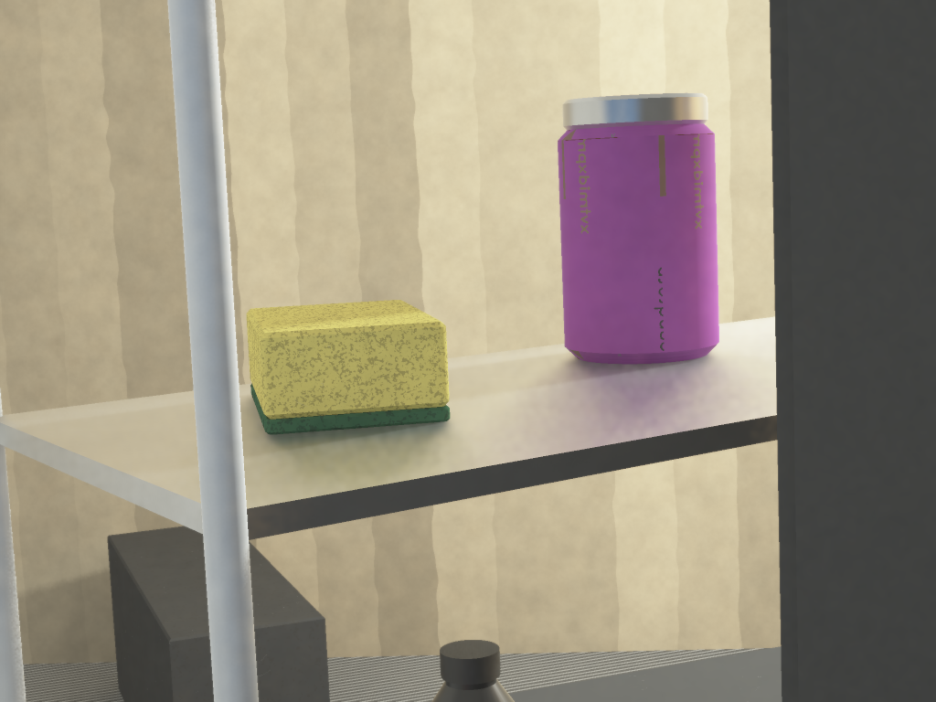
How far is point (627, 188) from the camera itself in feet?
2.379

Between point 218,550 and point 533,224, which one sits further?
point 533,224

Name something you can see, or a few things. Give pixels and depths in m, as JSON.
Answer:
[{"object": "jar", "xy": [638, 228], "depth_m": 0.727}]

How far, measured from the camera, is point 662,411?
601 millimetres

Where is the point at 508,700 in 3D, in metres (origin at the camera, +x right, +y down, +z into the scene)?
(0.020, 0.174, 0.747)

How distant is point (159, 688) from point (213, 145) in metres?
2.464

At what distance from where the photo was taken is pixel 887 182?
33.6 cm

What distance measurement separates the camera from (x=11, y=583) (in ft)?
2.192

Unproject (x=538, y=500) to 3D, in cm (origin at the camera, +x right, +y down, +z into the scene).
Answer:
(16.5, 34.7, 349.3)

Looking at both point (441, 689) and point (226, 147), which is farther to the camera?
point (226, 147)

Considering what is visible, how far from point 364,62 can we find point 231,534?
3.029 metres

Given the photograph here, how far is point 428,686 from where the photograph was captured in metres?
3.342

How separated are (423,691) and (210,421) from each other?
2.961 meters

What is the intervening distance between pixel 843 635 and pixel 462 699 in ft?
1.322

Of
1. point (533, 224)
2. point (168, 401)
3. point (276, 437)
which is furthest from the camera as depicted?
point (533, 224)

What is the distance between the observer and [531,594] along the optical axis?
352.2cm

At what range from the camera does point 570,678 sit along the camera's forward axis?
335.5 centimetres

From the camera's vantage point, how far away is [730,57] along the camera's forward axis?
3339 mm
